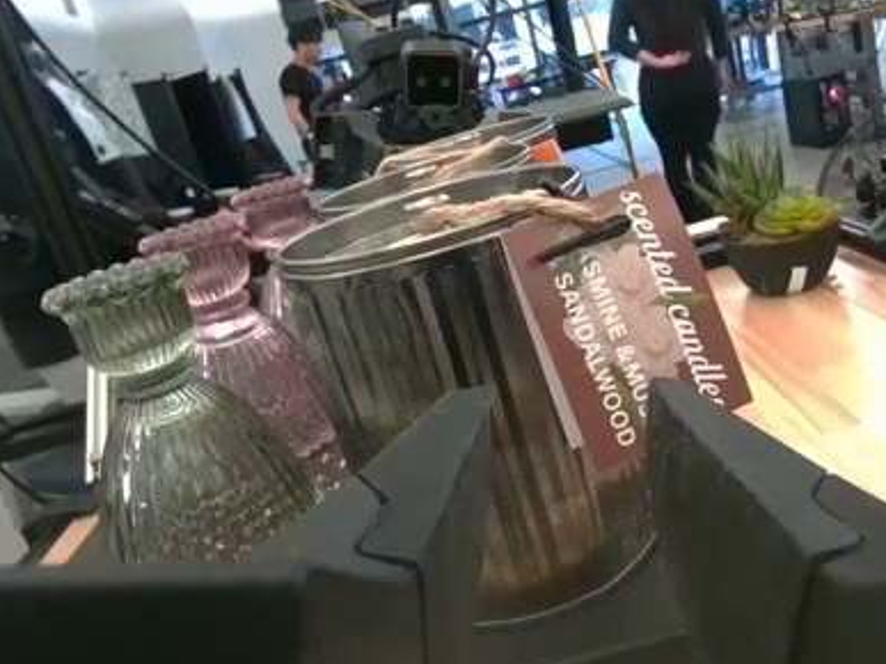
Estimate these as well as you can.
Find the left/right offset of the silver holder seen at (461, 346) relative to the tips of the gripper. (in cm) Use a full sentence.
The arm's lateral step to align the jaws with the silver holder seen at (461, 346) is 2.0 centimeters left.
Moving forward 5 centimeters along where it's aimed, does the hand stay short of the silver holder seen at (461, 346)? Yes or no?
yes
